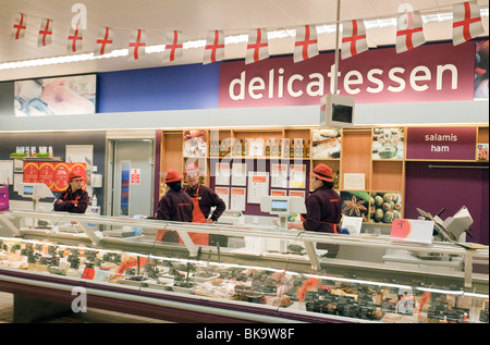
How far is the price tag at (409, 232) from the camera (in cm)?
293.2
